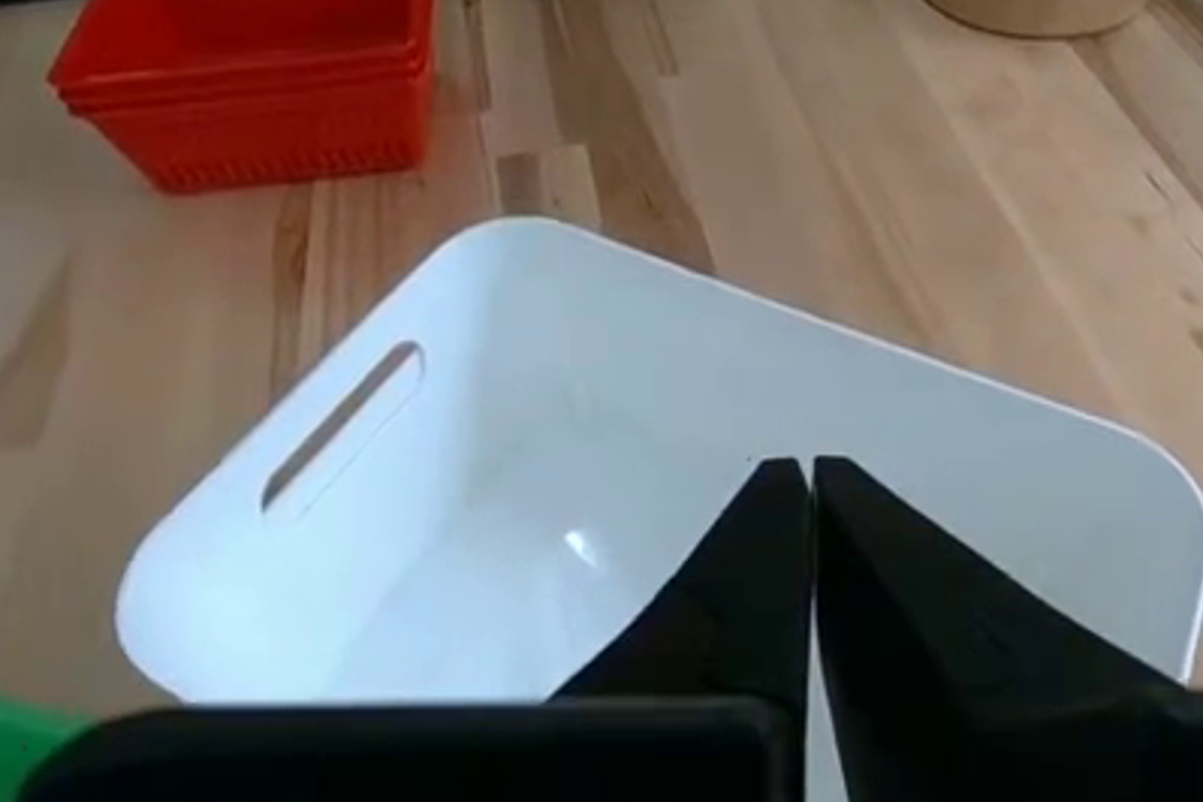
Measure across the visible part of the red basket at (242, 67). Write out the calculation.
Physical size ≈ 15.6 cm
Opposite edges: (52, 81), (428, 46)
Size in pixels = sqrt((428 - 52)^2 + (81 - 46)^2) = 378 px
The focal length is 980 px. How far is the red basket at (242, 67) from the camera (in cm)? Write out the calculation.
Depth = focal length * physical size / size in pixels = 980 * 15.6 / 378 = 40.4 cm
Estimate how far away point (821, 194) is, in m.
0.46
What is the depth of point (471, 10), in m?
0.57
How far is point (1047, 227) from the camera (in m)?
0.44
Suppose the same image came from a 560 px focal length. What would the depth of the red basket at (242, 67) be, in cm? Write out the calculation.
Depth = focal length * physical size / size in pixels = 560 * 15.6 / 378 = 23.1 cm
